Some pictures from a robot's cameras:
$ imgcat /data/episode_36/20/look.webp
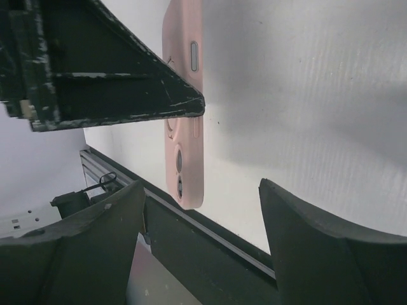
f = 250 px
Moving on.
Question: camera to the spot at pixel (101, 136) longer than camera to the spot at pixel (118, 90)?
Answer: Yes.

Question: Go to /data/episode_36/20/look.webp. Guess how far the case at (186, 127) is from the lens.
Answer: 6 inches.

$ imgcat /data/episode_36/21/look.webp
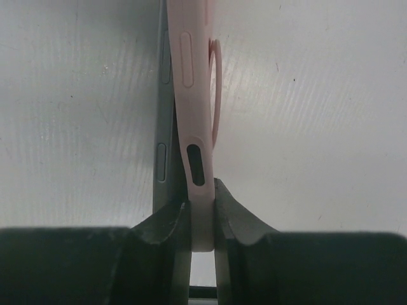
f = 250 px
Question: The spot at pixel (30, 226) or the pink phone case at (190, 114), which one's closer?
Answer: The pink phone case at (190, 114).

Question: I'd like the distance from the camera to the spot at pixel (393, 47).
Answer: 7 inches.

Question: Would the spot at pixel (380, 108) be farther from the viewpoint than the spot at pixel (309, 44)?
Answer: Yes.

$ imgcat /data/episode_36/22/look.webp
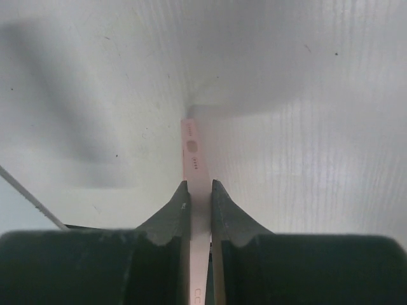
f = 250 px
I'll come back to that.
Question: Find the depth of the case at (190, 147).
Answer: 6 inches.

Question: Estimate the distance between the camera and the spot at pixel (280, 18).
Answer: 5 inches.

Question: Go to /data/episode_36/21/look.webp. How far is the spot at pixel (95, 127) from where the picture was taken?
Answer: 6 inches.

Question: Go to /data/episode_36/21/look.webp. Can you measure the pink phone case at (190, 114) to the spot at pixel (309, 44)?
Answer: 4 inches.

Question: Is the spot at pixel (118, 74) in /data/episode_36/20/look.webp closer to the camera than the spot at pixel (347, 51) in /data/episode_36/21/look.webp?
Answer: Yes.

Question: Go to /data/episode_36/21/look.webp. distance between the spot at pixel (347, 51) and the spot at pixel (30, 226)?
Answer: 10 inches.

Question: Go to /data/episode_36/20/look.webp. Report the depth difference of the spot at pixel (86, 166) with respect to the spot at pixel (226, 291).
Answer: 15 inches.

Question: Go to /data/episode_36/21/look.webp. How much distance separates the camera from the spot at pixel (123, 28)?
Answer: 5 inches.

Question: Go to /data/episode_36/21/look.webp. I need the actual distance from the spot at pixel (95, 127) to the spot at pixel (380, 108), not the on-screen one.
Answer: 8 inches.

